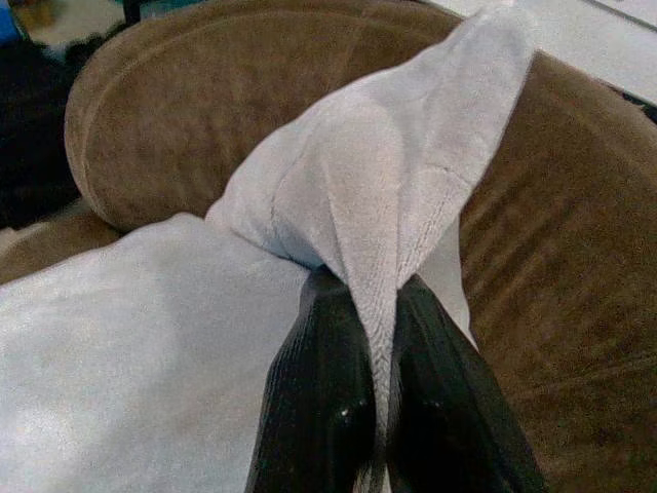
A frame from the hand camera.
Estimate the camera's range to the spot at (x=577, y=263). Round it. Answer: I'd estimate 37 cm.
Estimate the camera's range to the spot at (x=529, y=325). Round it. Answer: I'd estimate 39 cm.
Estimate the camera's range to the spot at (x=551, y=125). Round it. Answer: I'd estimate 41 cm.
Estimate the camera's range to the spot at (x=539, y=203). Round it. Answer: I'd estimate 40 cm.
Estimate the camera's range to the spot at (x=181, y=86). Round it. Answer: I'd estimate 49 cm.
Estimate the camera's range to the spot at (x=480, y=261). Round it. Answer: I'd estimate 42 cm.
